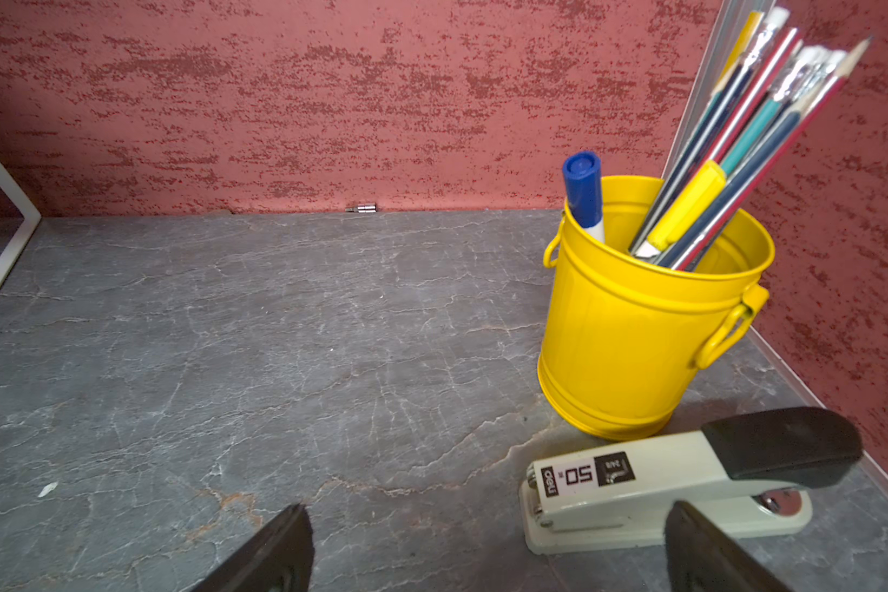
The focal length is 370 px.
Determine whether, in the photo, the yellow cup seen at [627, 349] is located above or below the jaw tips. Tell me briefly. In the photo, the yellow cup seen at [627, 349] is above the jaw tips.
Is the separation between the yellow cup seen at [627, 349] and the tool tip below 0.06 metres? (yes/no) No
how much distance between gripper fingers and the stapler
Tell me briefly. I estimate 0.097 metres.
